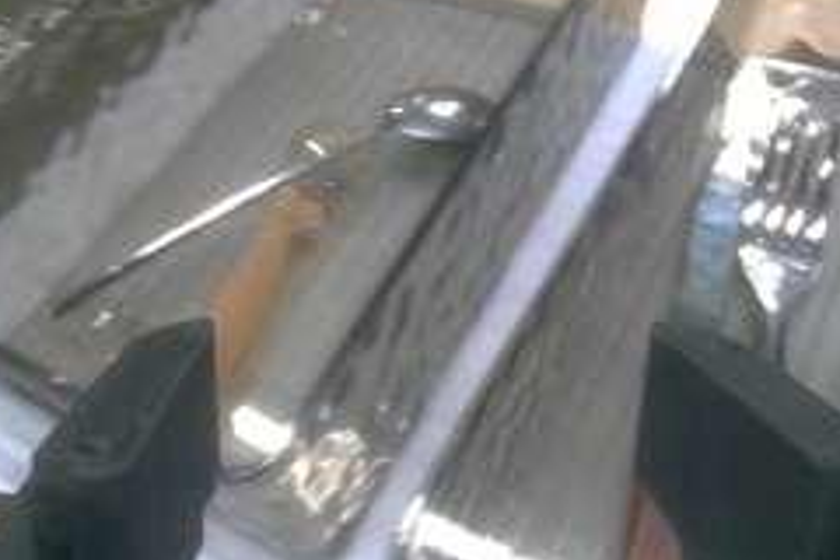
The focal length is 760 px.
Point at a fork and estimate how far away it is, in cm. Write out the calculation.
Position in the image: (785, 211)
Edges: (744, 229), (823, 240)
Apparent size = sqrt((823 - 744)**2 + (240 - 229)**2) = 80 px
Actual size ~ 2.5 cm
Distance = focal length * actual size / apparent size = 760 * 2.5 / 80 = 23.8 cm
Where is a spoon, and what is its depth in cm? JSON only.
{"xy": [439, 113], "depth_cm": 28.4}
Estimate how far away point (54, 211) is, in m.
0.27
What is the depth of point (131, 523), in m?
0.07
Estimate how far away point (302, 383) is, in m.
0.25
